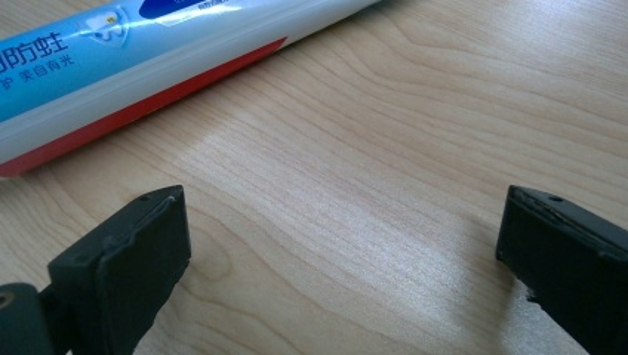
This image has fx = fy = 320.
Q1. Need depth of pixel (x=319, y=51) from the camera.
A1. 14.0 cm

Q2. Straight-line distance, pixel (x=184, y=136) to pixel (x=436, y=17)?
A2. 12.3 cm

Q3. closest to cam between pixel (x=184, y=136) and pixel (x=194, y=301)?
A3. Pixel (x=194, y=301)

Q4. Find the depth of pixel (x=525, y=49).
A4. 13.6 cm

Q5. Pixel (x=249, y=240) — depth?
A5. 10.4 cm

Q6. Depth-wise, pixel (x=168, y=327) or pixel (x=436, y=17): which comes first?
A6. Pixel (x=168, y=327)

Q7. How far is pixel (x=168, y=327) away from pixel (x=194, y=301)?
A7. 1.0 cm

